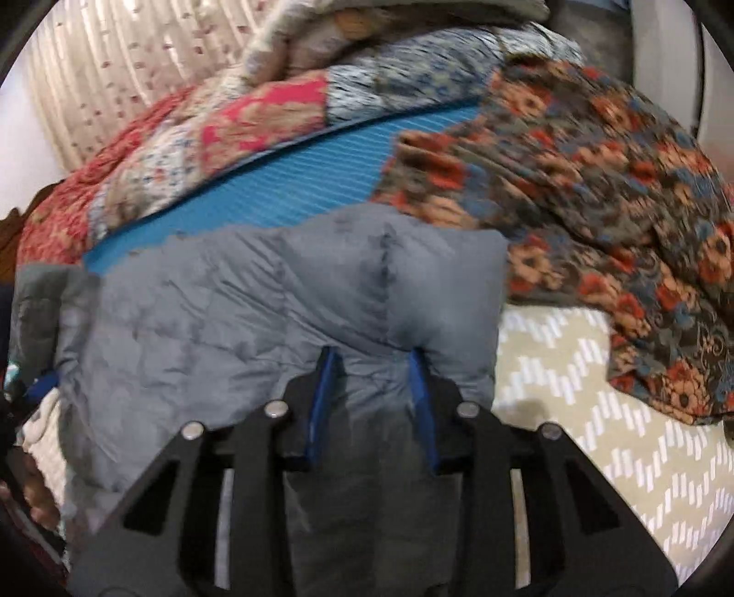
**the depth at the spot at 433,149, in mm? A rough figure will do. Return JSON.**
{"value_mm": 142}

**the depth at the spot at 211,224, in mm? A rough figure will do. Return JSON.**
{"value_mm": 389}

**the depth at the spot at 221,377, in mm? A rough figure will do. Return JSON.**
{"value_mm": 147}

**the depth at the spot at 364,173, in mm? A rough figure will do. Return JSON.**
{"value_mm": 327}

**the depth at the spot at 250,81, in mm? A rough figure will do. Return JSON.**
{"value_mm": 422}

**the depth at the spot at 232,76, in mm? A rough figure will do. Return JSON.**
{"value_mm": 573}

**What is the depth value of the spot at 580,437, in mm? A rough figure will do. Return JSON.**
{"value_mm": 98}

